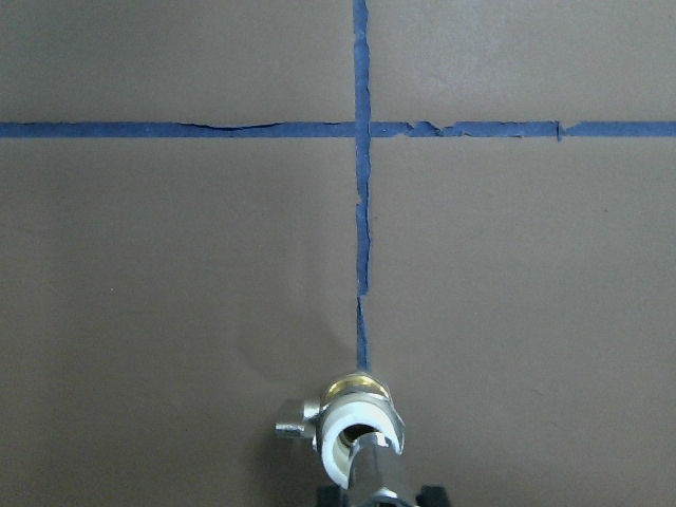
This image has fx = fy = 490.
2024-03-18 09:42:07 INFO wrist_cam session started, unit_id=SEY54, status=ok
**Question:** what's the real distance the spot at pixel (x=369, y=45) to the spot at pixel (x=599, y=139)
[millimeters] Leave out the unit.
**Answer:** 159

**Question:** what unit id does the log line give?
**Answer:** the unit id in the log is SEY54.

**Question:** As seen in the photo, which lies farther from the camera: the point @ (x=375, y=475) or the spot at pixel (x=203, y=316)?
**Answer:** spot at pixel (x=203, y=316)

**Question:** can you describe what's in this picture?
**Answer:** a plain grey-brown surface is marked with crossing strips of torn blue tape, with a metal and white fitting near the bottom.

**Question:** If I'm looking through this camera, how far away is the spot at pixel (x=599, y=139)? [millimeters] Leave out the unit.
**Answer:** 312

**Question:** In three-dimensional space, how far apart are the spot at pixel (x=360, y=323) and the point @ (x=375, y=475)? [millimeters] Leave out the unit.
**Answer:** 143

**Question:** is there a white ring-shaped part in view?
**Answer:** yes, there's a white ring-shaped part near the bottom.

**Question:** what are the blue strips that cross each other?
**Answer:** strips of blue tape

